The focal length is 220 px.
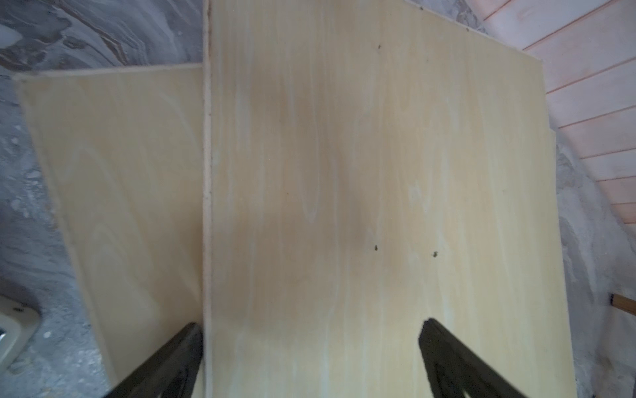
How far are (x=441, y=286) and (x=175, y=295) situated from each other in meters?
0.151

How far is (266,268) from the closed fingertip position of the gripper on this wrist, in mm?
33

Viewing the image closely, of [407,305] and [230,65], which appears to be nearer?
[230,65]

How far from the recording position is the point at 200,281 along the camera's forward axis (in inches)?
3.92

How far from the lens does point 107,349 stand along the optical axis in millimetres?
90

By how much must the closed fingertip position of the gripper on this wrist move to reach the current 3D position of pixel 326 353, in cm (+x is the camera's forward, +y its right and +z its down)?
(1.9, 0.7, 2.1)

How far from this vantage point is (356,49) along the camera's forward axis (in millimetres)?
137

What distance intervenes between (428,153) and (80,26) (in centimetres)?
22.4

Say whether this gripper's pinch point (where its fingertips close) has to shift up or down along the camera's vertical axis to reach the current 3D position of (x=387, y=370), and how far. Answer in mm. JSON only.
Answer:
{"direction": "down", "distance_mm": 38}

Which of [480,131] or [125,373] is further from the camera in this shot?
[480,131]

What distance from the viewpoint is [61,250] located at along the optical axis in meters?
0.125

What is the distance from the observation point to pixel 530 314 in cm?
17.7

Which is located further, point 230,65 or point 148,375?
point 230,65

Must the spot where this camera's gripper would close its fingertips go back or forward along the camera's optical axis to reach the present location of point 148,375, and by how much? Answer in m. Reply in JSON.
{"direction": "back", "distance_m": 0.029}

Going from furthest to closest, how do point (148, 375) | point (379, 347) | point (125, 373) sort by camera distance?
point (379, 347) → point (125, 373) → point (148, 375)

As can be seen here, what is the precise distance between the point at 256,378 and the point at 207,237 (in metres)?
0.065

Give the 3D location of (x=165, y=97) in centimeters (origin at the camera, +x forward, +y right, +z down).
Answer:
(10.1, -6.7, -4.5)

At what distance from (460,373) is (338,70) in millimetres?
141

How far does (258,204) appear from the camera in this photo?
0.109 meters

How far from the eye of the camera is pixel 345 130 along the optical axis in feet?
0.424

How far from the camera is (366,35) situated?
5.52 inches

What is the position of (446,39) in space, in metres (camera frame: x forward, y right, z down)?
(0.166, 0.101, -0.115)

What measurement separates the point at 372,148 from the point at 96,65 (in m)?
0.171

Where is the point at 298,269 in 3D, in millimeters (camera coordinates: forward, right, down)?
(114, -7, 32)

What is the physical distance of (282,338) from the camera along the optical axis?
0.356 feet

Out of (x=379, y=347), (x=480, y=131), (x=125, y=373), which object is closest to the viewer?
(x=125, y=373)

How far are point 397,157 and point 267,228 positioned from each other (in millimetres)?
90
